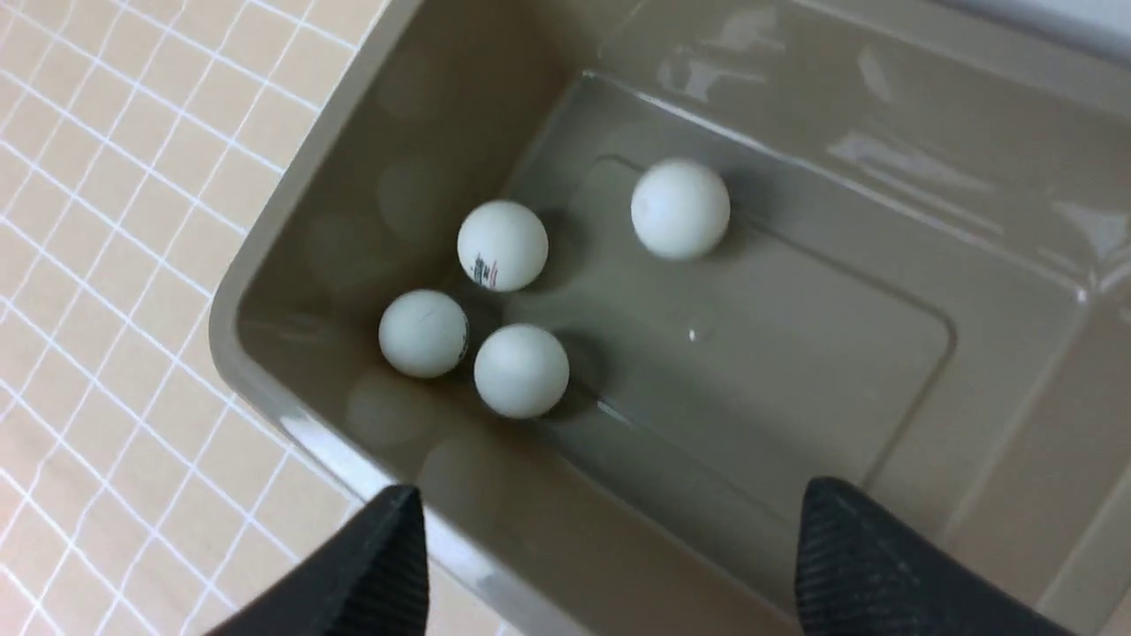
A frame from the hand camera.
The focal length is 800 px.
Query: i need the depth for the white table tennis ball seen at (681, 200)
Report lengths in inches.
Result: Maybe 12.2in.
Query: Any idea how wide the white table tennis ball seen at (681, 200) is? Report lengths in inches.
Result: Around 1.5in, I'd say.
